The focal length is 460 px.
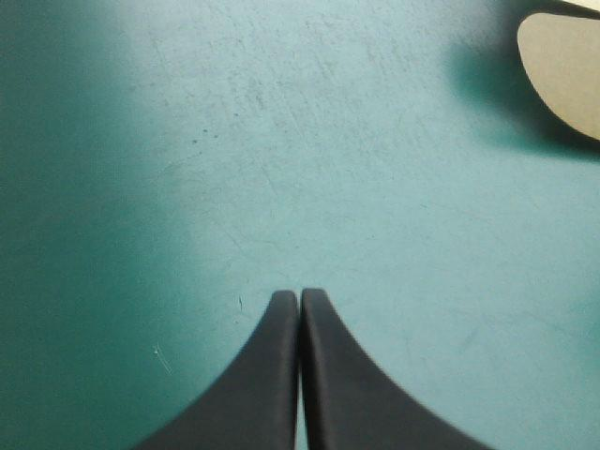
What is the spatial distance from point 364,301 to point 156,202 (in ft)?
0.523

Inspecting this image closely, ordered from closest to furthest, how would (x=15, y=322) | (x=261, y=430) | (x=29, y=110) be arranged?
(x=261, y=430) < (x=15, y=322) < (x=29, y=110)

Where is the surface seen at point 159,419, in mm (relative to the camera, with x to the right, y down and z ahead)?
(-73, 117, 251)

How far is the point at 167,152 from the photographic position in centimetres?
35.5

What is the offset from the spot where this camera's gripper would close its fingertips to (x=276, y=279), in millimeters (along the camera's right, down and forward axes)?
(-15, 19, 181)

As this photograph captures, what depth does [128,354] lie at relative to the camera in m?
0.268

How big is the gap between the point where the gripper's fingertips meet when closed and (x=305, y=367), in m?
0.019

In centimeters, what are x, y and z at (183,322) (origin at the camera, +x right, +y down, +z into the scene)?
(-6.8, 7.3, 28.1)

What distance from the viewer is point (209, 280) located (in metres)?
0.298

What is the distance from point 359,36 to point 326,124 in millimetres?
122

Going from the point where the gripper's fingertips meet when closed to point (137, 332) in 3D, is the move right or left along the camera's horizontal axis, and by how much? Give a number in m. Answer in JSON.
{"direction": "left", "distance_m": 0.096}

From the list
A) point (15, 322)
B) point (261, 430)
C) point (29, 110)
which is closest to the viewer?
point (261, 430)

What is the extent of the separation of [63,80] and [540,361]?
40.6 centimetres

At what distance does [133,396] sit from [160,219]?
115 mm

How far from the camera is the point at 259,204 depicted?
33.3 centimetres

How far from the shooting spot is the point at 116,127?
0.364m

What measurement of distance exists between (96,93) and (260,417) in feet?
1.224

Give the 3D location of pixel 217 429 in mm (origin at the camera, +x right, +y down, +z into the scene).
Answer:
(-10, 30, 62)

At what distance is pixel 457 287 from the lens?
0.307 metres

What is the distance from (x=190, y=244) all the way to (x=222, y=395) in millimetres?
247

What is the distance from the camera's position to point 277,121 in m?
0.380

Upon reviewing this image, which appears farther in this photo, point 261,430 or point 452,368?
point 452,368

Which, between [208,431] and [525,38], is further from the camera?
[525,38]

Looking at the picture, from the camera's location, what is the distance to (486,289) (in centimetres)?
30.8

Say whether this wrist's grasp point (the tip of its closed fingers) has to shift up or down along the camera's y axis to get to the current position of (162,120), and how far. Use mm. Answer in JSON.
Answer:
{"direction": "up", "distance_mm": 97}

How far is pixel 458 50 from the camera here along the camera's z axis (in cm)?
44.7
